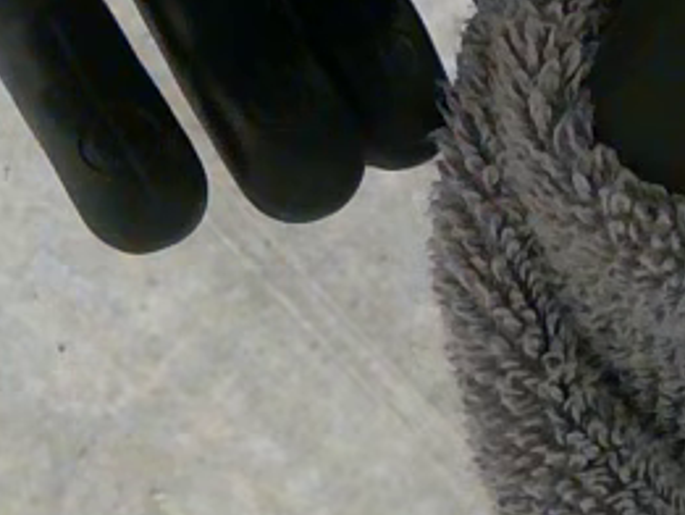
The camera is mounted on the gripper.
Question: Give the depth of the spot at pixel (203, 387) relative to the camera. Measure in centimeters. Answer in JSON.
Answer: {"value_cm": 68.2}

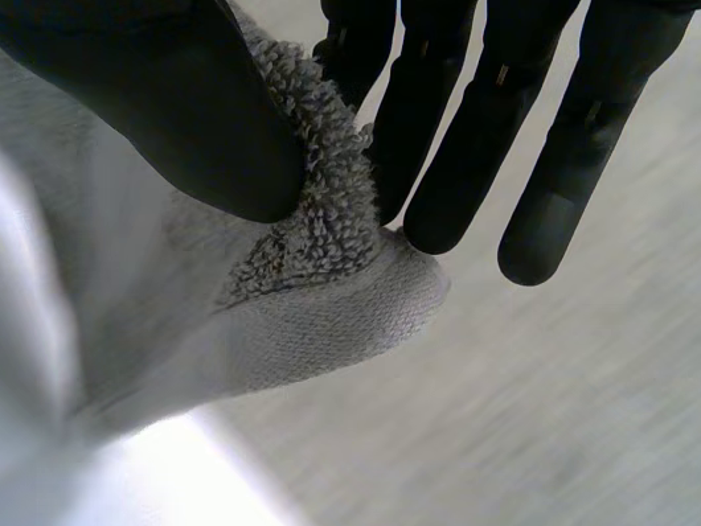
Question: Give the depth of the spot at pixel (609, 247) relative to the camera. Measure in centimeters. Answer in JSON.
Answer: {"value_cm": 53.6}

